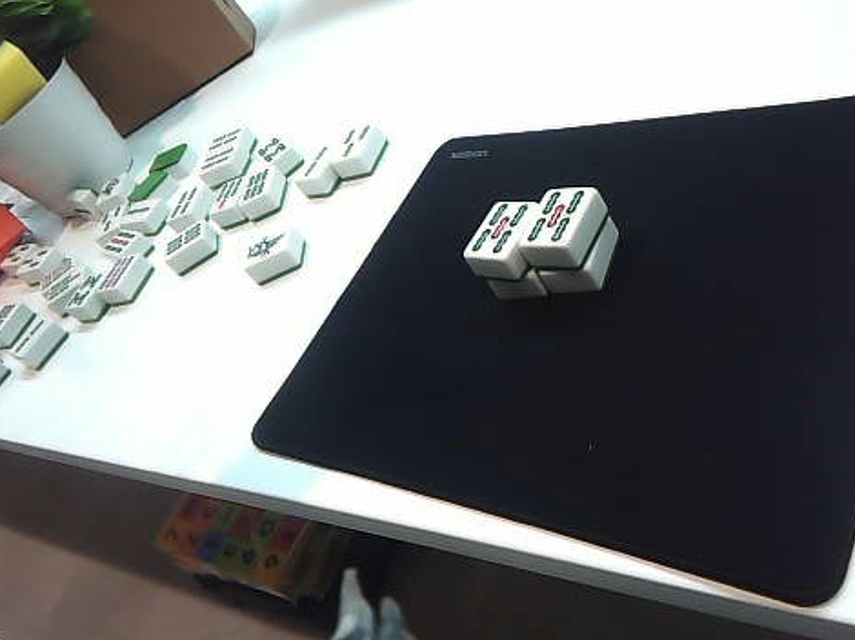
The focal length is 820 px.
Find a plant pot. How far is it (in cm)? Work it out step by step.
Pixel: (59, 148)
Endpoints: (15, 186), (100, 110)
Size in pixels = √((100 - 15)² + (186 - 110)²) = 114 px
True size ≈ 13.2 cm
Depth = focal length · true size / size in pixels = 820 · 13.2 / 114 = 94.9 cm
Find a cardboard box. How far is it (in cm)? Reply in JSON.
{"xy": [171, 30], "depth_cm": 105.0}
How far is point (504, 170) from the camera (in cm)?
59.7
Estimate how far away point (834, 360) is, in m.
0.364
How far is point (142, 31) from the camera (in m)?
1.042
